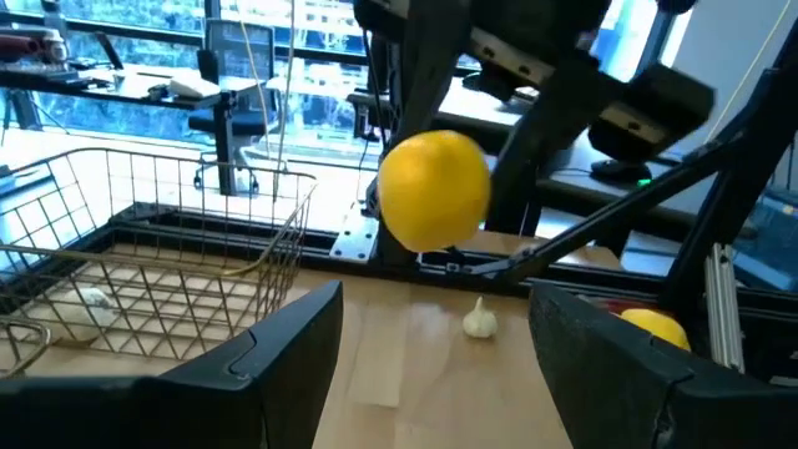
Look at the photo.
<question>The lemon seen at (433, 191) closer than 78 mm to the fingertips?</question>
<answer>Yes</answer>
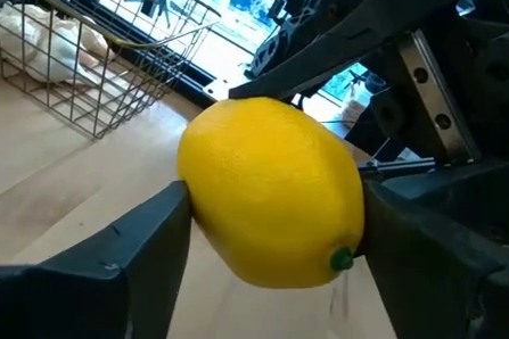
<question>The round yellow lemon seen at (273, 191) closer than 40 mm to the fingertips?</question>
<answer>Yes</answer>
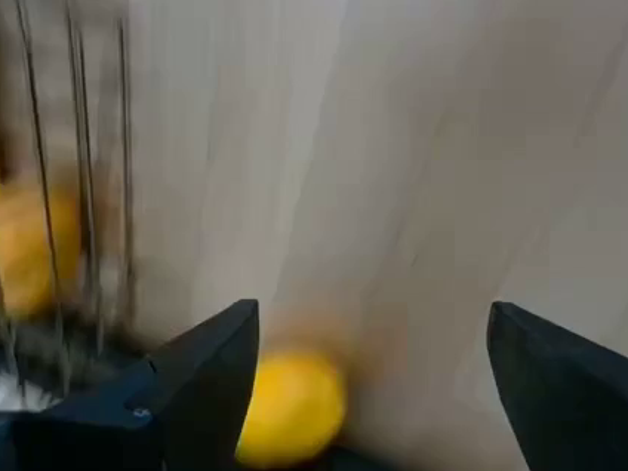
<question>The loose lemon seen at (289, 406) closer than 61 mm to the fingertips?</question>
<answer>No</answer>
